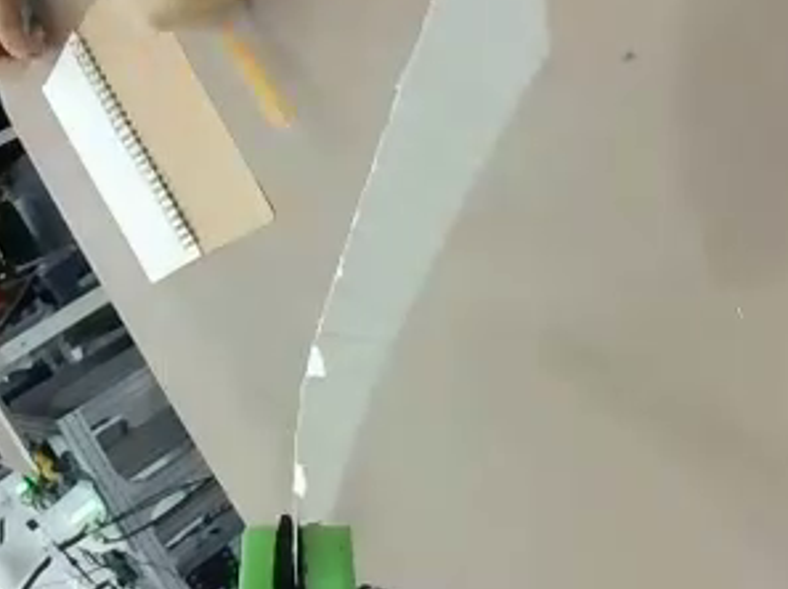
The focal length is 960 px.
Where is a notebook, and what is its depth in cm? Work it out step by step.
Pixel: (173, 179)
Endpoints: (83, 19), (212, 248)
Apparent span = √((212 - 83)² + (248 - 19)²) = 263 px
Real span ≈ 20.9 cm
Depth = focal length · real span / apparent span = 960 · 20.9 / 263 = 76.3 cm
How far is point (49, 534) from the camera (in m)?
2.73
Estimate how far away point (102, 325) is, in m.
3.21
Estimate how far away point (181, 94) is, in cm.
65.1
